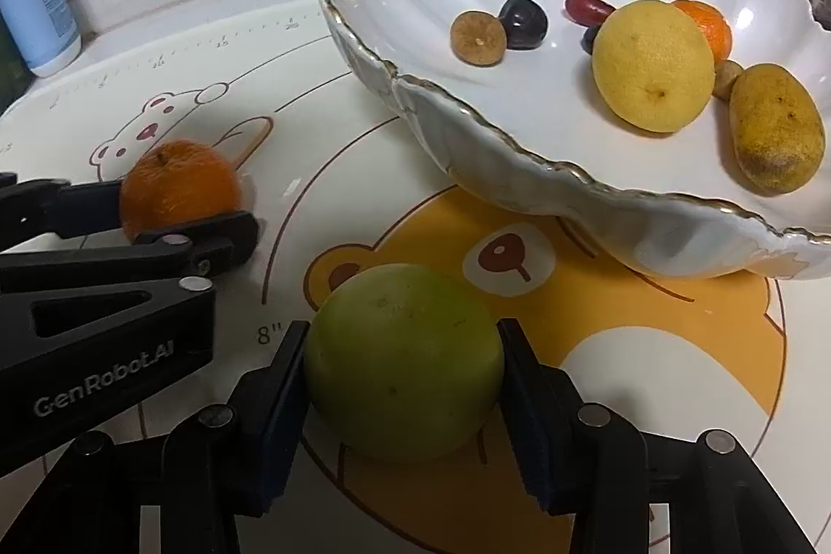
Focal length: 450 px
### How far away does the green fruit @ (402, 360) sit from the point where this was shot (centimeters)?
8.4 centimeters

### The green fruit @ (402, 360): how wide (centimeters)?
4.3 centimeters

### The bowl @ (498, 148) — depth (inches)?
3.6 inches

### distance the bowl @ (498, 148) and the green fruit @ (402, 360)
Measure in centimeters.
4.7 centimeters

